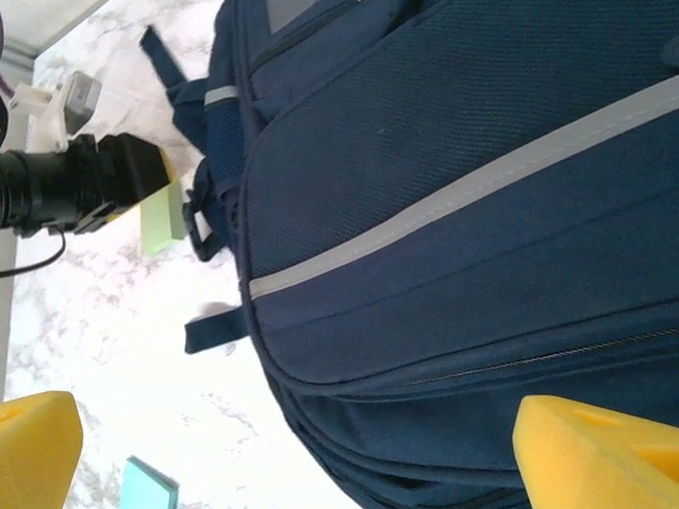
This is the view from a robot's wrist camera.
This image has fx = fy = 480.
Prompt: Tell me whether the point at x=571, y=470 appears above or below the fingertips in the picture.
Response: In the picture, the point at x=571, y=470 is below the fingertips.

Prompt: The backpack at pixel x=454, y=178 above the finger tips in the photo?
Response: Yes.

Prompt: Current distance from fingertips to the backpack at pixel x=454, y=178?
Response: Around 0.113 m to the backpack at pixel x=454, y=178.

